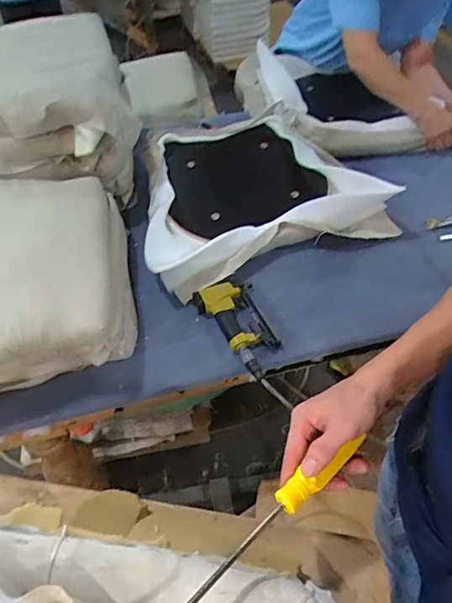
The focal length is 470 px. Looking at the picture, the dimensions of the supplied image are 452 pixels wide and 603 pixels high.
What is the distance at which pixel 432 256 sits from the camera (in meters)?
1.206

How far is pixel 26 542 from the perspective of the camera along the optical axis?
461mm

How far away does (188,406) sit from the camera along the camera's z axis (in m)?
1.585

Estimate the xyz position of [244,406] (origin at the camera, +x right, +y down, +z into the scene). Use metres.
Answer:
(0.067, 0.372, 1.675)

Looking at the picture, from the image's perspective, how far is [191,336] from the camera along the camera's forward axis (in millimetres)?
1024

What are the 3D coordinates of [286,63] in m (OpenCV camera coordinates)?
(0.198, -0.784, 1.551)

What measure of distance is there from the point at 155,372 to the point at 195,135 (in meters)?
0.810

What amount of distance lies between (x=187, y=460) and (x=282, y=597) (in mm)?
1253

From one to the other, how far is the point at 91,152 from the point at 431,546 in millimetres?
1029

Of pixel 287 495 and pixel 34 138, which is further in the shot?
pixel 34 138

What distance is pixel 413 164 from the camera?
1393mm

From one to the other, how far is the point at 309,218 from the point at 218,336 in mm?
386

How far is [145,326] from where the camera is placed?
1.032 metres

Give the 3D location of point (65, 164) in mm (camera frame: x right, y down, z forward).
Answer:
(-400, -342, 1173)

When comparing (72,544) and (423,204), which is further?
(423,204)

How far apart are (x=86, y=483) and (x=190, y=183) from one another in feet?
2.973

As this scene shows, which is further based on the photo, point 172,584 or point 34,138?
point 34,138

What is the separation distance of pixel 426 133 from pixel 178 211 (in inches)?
30.89

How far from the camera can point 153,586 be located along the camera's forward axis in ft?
1.396

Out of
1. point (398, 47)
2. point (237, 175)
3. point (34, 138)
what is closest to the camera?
point (34, 138)

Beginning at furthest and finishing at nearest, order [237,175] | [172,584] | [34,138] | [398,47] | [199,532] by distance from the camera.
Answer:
[398,47] → [237,175] → [34,138] → [199,532] → [172,584]

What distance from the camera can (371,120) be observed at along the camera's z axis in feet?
4.882

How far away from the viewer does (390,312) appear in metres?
1.146
